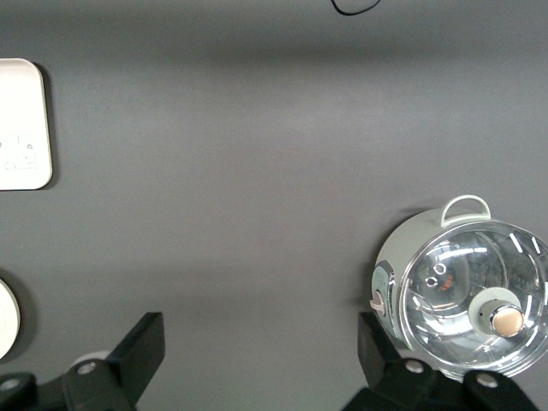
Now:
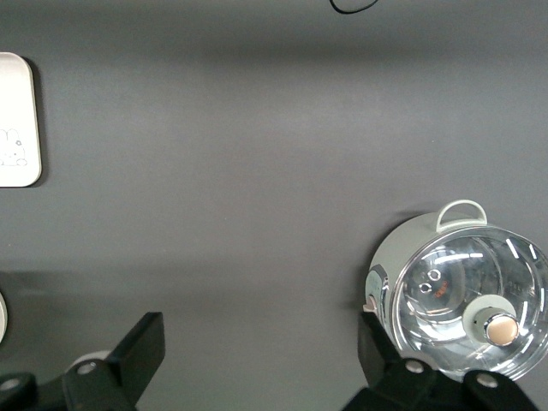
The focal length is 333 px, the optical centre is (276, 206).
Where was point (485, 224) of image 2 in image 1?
[488, 219]
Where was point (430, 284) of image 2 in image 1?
[436, 278]
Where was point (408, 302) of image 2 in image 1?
[414, 297]
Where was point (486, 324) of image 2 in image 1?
[492, 316]
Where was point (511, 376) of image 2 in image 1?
[517, 368]
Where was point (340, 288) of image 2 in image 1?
[346, 285]
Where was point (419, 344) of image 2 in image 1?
[426, 339]
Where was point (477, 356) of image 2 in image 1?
[484, 349]
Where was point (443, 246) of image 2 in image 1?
[447, 241]
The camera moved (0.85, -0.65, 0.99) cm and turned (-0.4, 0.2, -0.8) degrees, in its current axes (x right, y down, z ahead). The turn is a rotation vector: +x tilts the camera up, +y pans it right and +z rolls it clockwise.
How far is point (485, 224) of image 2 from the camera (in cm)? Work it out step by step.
Same point in image 1: (488, 219)
Lens distortion: small
With the camera's turn undone = (488, 219) rotated by (0.4, -0.2, 0.8) degrees = (486, 220)
Disparity in y = 220 - 224 = -4 px, too small to triangulate
Estimated depth ~ 45.8 cm
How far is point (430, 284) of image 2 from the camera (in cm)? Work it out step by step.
Same point in image 1: (436, 278)
Lens distortion: small
With the camera's turn undone = (436, 278) rotated by (0.4, -0.2, 0.8) degrees = (433, 278)
Disparity in y = 278 - 284 = -6 px, too small to triangulate
Estimated depth ~ 48.8 cm
